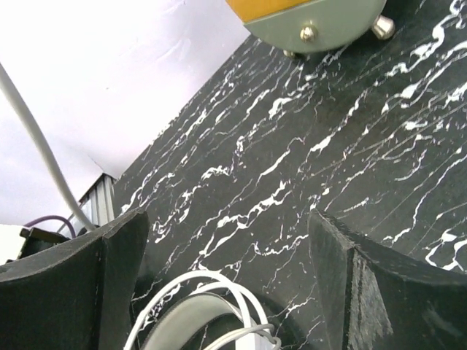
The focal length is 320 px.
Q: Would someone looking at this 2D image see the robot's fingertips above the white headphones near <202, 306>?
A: Yes
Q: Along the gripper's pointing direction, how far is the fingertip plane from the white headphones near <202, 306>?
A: ~2.8 centimetres
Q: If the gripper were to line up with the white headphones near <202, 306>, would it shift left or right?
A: Left
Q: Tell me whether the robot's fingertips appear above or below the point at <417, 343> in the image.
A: Above
